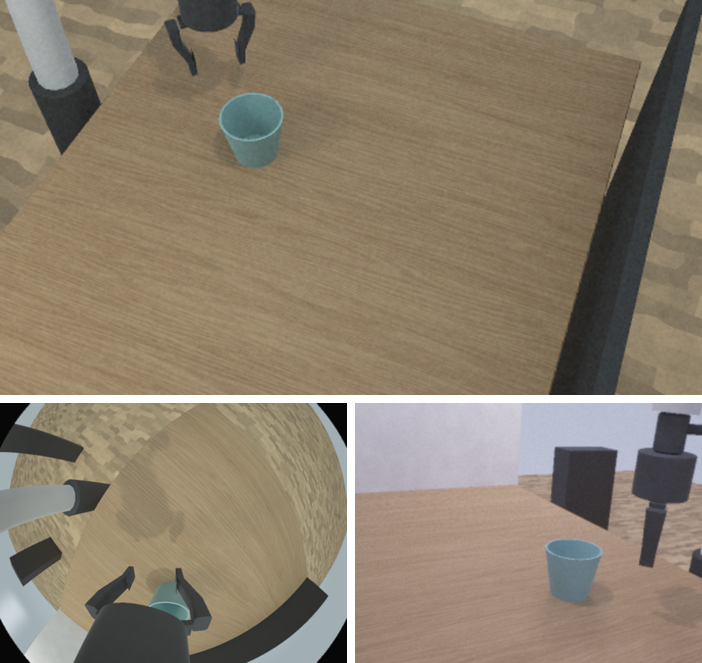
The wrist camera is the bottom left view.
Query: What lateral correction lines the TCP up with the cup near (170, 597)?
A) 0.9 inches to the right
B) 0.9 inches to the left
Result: A
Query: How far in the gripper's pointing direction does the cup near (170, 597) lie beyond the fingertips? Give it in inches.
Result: 0.7 inches
